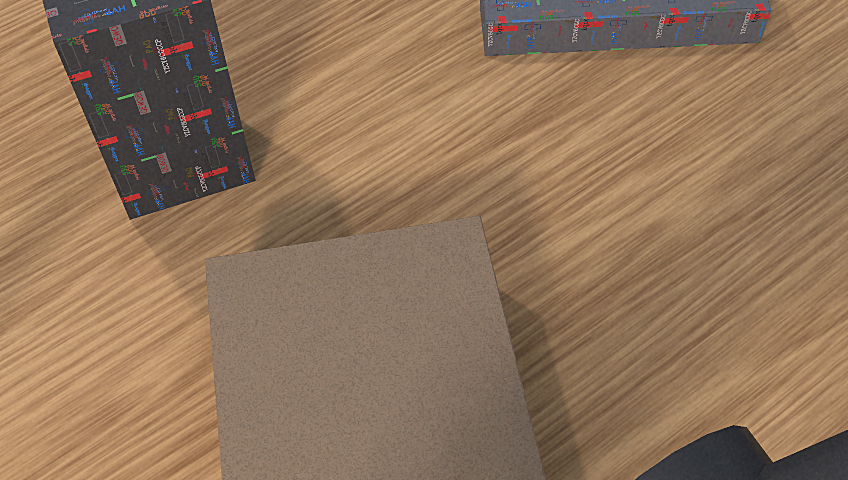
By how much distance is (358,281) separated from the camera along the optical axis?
24.03 inches

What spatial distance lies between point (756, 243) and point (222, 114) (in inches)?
13.49

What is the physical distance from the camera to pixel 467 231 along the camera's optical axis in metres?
0.627

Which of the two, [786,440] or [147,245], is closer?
[786,440]

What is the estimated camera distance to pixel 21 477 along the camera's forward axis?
62.2cm

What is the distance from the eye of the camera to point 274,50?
797 millimetres

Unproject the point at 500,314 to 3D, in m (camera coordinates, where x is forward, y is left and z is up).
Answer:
(0.597, -0.041, -0.040)

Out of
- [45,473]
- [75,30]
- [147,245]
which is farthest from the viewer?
[147,245]

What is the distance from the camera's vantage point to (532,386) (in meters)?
0.646

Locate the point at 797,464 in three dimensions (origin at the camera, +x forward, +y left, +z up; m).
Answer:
(0.311, -0.105, -0.063)

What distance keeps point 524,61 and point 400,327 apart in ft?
0.895

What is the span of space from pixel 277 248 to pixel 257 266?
0.052 ft

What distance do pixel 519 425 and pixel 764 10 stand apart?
37.4cm

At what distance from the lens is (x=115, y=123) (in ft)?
2.108

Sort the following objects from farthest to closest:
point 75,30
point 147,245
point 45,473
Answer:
point 147,245
point 45,473
point 75,30

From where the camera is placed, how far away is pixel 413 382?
576 millimetres

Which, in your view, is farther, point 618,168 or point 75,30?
point 618,168

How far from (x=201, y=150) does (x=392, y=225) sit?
0.129 meters

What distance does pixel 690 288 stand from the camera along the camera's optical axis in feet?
2.233

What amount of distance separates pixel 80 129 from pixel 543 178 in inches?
12.56

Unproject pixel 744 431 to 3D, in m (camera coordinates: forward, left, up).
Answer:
(0.334, -0.097, -0.058)

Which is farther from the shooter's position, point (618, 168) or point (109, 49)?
point (618, 168)

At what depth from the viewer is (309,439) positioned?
1.835 ft
